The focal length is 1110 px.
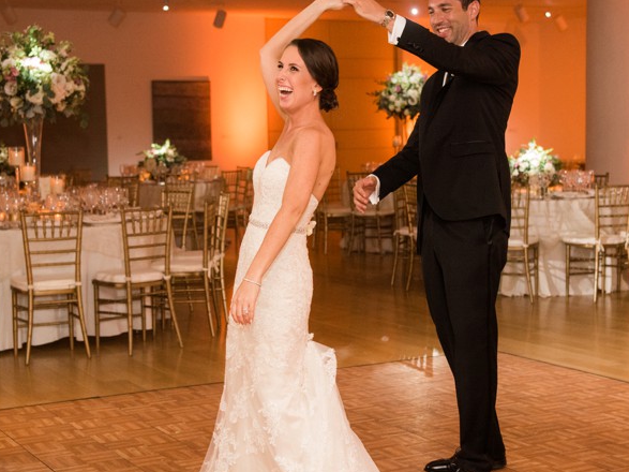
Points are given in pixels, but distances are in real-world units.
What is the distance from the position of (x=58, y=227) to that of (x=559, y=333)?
141 inches

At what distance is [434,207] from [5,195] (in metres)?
5.00

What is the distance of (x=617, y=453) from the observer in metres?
4.83

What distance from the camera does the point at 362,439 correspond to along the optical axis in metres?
5.17

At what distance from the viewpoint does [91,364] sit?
7.22 metres

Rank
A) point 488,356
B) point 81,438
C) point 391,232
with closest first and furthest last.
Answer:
point 488,356
point 81,438
point 391,232

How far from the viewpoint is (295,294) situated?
12.8ft

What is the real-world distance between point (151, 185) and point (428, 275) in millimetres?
9544

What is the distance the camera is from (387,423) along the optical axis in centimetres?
546

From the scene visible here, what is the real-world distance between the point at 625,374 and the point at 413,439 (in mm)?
1919

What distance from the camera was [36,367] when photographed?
7.15 m

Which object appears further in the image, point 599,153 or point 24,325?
point 599,153

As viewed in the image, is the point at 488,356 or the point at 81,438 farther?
the point at 81,438

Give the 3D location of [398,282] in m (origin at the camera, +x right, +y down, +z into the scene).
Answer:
(0.80, 0.44, 10.56)

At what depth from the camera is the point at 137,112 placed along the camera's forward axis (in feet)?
59.6

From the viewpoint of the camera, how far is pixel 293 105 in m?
3.84

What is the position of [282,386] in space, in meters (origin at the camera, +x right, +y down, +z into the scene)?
(-0.11, 0.52, 3.84)

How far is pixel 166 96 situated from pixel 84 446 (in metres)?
13.6

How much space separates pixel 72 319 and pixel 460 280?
4.11 m

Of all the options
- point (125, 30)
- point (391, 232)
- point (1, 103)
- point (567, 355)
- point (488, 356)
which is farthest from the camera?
point (125, 30)

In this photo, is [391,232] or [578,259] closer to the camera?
[578,259]

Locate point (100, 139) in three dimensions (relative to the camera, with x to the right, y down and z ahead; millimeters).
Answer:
(-3401, -1524, 17934)

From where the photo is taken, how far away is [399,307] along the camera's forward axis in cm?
917
